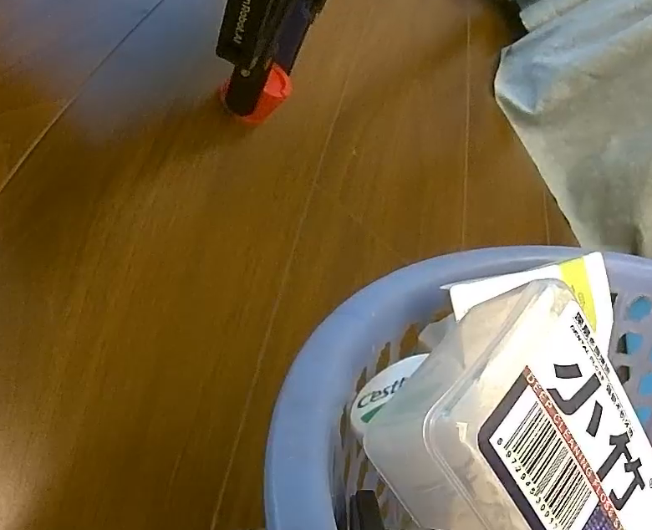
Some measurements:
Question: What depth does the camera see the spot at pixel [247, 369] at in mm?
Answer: 298

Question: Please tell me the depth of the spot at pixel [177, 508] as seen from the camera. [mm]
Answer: 239

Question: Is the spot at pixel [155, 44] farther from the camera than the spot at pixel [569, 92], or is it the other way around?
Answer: spot at pixel [569, 92]

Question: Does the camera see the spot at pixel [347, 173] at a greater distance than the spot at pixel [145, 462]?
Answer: yes

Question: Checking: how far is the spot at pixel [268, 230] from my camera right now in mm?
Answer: 351

